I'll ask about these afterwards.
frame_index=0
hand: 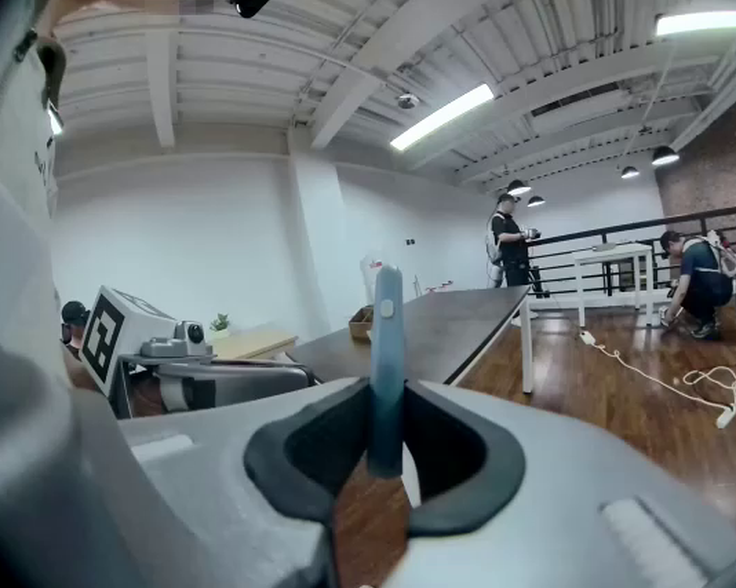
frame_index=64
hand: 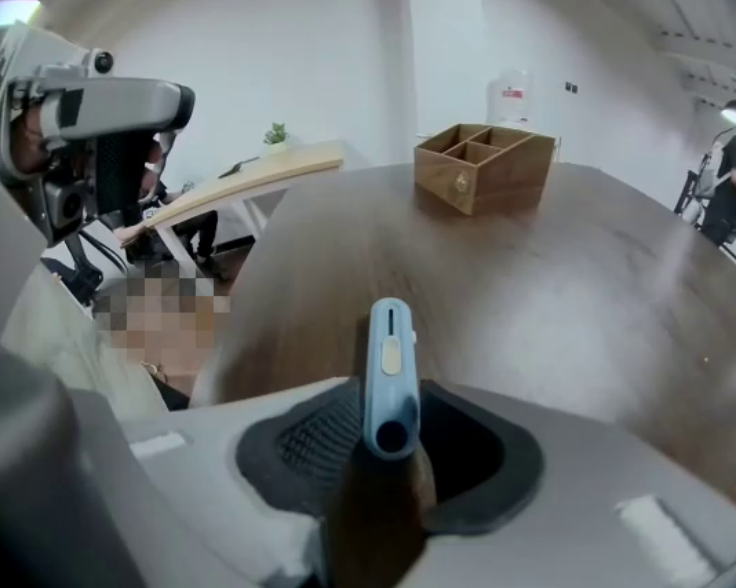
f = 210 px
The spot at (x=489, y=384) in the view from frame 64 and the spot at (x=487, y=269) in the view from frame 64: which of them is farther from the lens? the spot at (x=487, y=269) in the view from frame 64
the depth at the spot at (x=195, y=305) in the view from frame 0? 1.70 m
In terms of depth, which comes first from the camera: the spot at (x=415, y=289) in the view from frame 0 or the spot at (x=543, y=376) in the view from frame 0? the spot at (x=543, y=376) in the view from frame 0
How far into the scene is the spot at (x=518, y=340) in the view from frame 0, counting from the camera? 1.95 m
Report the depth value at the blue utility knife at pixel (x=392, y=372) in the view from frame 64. 0.11 m
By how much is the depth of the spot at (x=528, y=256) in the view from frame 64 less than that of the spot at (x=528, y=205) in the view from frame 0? 3.74 m
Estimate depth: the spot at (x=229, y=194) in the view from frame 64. 0.73 m
